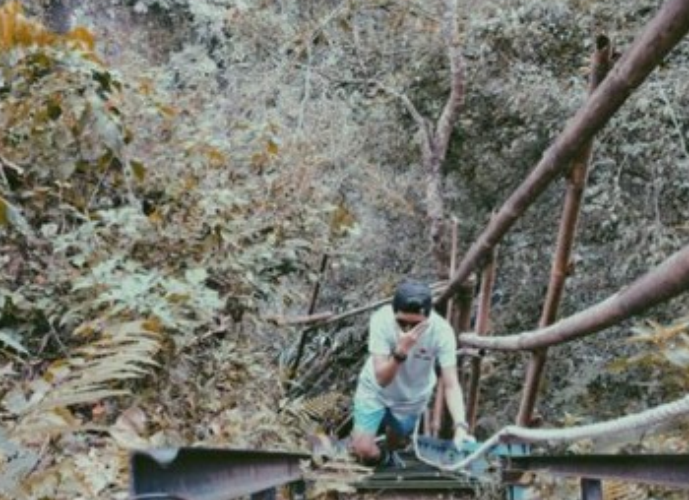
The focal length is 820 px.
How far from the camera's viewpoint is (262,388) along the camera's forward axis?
446 cm

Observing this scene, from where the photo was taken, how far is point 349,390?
30.9ft

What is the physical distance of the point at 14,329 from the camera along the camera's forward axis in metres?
3.50

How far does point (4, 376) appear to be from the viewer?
2435 millimetres

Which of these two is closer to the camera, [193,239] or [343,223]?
[193,239]

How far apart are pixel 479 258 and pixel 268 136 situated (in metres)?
1.98

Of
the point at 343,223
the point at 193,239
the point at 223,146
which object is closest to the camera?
the point at 193,239

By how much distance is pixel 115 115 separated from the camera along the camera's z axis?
13.6 ft

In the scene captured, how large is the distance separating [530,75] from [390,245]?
276 centimetres

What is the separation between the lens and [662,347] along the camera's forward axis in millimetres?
3113

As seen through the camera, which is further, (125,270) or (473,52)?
(473,52)

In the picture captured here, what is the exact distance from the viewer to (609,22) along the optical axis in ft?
21.6

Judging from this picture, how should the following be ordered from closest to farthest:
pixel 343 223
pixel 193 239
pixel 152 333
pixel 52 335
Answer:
pixel 152 333
pixel 52 335
pixel 193 239
pixel 343 223

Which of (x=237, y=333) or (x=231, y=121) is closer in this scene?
(x=237, y=333)

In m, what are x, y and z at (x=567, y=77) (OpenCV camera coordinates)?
(1.88, -1.46, 6.98)

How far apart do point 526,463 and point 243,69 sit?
8382 mm

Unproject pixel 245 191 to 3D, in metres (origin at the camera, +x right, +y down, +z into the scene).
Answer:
(-0.63, -0.37, 5.17)

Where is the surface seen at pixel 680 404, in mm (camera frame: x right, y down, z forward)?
(498, 228, 1264)

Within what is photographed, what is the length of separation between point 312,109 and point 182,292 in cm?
596

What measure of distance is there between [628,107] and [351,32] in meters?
3.62

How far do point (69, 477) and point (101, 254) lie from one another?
5.55 feet

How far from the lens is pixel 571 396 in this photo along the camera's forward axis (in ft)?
19.9

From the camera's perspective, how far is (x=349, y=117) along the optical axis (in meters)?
8.98
